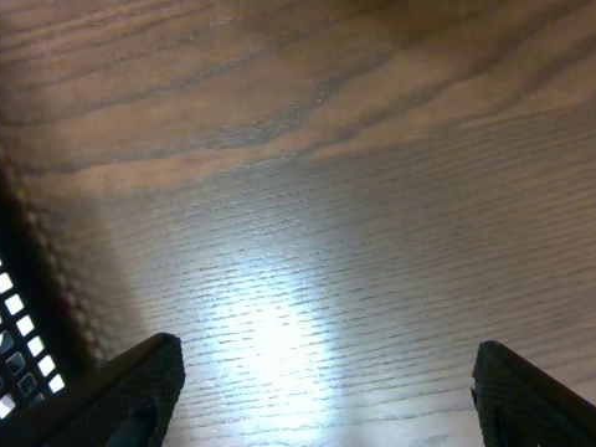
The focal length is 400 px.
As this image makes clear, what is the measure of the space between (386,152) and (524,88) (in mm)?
71

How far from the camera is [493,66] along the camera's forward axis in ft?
0.60

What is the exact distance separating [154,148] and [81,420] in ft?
0.54

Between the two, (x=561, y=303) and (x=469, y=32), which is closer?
(x=469, y=32)

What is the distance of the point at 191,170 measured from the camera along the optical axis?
210mm

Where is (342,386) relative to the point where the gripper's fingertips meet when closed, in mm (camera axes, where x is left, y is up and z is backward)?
(-20, -62, -143)

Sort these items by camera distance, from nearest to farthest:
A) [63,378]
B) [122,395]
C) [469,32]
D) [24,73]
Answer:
[122,395] < [469,32] < [24,73] < [63,378]

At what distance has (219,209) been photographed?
8.44 inches

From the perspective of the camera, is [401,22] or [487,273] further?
[487,273]

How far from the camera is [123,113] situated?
205 mm

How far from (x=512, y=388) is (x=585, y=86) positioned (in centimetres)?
17.2

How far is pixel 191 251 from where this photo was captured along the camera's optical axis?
8.75 inches

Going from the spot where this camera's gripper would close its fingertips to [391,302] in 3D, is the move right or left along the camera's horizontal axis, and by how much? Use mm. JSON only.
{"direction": "right", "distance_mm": 46}

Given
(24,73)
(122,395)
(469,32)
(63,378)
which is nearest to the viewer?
(122,395)

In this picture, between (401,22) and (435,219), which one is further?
(435,219)

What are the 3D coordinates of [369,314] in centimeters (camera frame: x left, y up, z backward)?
(-4.0, -5.1, -22.3)

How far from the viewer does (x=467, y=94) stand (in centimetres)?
18.7

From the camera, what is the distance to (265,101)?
19.7 cm

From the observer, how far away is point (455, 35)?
0.18 m

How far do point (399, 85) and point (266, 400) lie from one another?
7.62 inches

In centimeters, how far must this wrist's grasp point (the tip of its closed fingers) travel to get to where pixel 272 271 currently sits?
12.8

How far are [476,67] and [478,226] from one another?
0.258ft

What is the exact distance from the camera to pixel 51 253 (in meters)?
0.23

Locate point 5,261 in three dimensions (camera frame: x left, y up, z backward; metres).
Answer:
(0.148, -0.019, -0.214)

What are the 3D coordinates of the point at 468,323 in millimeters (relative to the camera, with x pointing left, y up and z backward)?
(-96, -56, -219)

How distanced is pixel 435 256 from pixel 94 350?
0.667ft

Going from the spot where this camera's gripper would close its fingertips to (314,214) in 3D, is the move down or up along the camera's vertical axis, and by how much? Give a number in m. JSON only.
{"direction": "up", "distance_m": 0.039}
